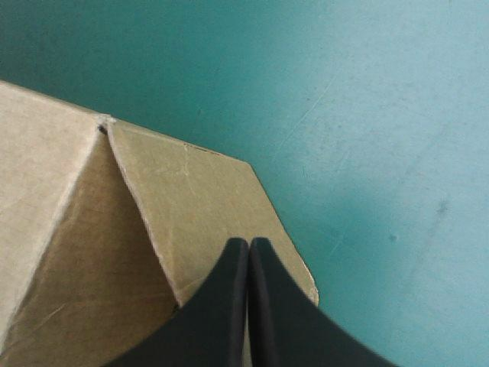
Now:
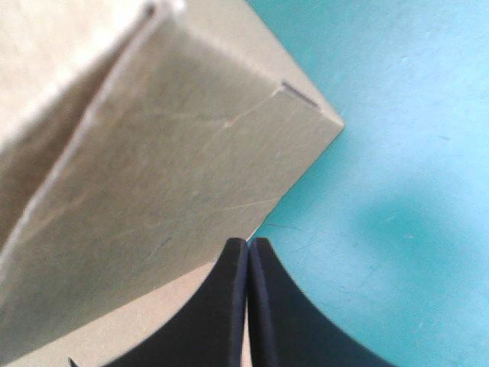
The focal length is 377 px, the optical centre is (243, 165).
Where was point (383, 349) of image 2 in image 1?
out of view
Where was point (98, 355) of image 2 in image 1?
out of view
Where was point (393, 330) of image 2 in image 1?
out of view
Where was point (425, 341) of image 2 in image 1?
out of view
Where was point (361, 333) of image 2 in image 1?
out of view
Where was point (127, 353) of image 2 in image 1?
on the gripper
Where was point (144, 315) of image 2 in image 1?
out of view
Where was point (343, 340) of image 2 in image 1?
on the gripper
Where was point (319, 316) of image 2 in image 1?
on the gripper
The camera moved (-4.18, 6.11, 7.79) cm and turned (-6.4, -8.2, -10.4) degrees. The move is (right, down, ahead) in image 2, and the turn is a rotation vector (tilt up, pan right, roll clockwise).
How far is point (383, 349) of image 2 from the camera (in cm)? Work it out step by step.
Match in image 1: out of view, so can't triangulate
Depth ≈ 21.8 cm
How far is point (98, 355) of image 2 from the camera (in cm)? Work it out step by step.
Match in image 1: out of view, so can't triangulate
Depth ≈ 30.8 cm
